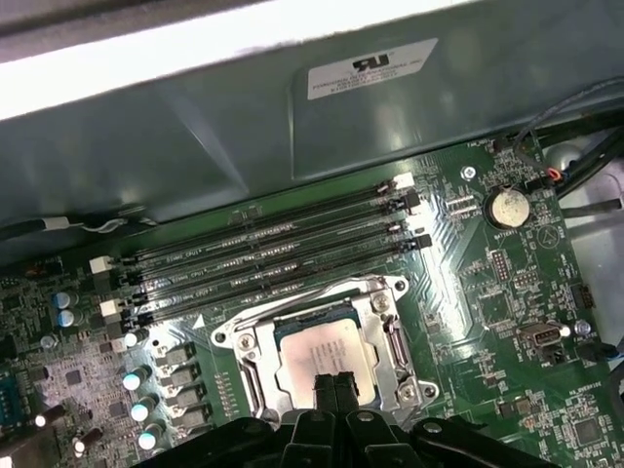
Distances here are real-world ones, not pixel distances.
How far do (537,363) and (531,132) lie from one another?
0.403ft

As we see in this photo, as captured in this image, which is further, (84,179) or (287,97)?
(84,179)

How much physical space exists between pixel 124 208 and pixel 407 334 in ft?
0.486

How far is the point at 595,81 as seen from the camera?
162mm

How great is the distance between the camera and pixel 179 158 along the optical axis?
0.119m

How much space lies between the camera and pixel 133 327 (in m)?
0.180

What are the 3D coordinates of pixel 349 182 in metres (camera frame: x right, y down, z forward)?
(0.020, -0.029, 0.200)

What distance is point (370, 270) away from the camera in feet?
0.653

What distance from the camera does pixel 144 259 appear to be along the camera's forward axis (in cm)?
19.2

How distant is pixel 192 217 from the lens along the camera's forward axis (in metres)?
0.197

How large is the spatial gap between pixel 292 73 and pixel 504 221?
0.157 meters

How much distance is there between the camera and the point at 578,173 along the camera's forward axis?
0.710ft

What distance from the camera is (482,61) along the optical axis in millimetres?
105

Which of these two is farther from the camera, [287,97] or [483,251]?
[483,251]

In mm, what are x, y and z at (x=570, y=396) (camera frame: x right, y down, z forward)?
(137, 83, 201)

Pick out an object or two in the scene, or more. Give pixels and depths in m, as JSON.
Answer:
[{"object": "cpu", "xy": [327, 356], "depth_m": 0.189}]

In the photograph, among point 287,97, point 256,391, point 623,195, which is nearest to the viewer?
point 287,97

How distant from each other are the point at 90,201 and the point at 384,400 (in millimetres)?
158
